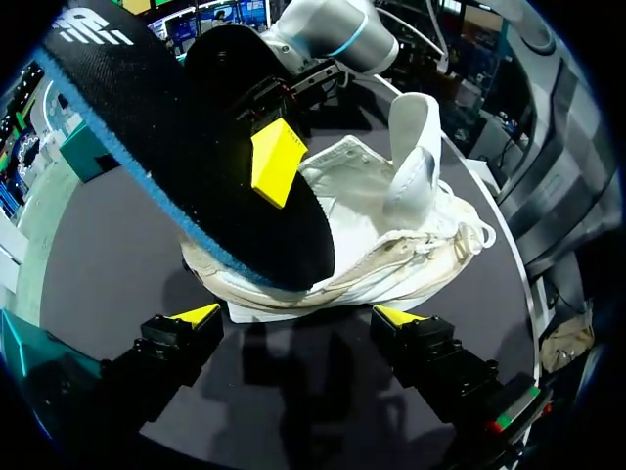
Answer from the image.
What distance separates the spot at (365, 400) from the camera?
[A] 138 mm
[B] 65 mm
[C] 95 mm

[A]

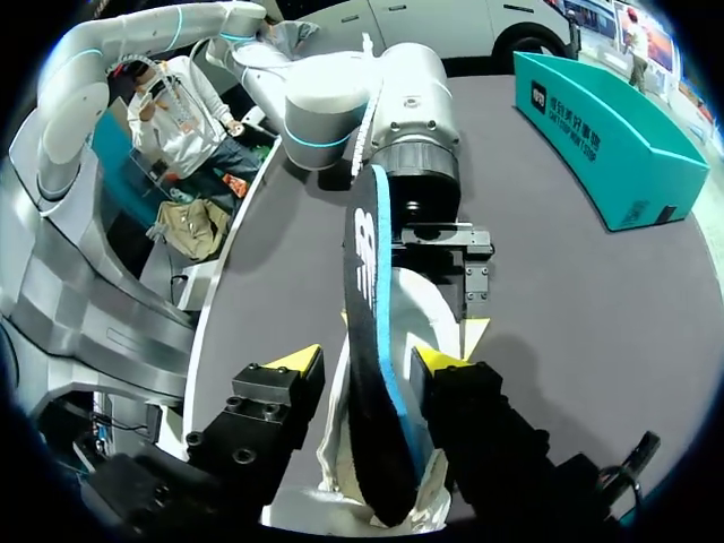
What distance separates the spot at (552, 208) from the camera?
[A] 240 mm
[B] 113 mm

[A]

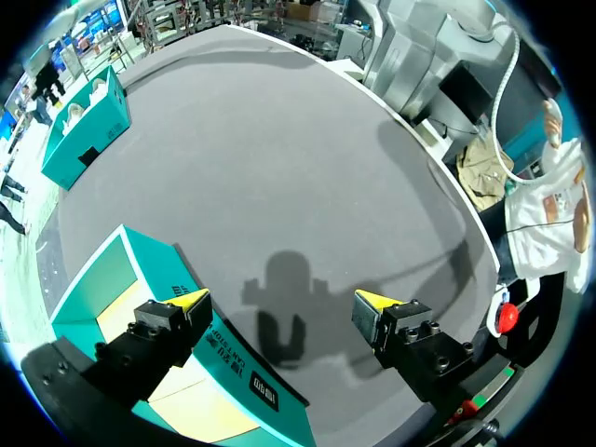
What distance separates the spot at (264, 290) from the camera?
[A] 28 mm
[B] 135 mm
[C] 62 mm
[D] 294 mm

[D]

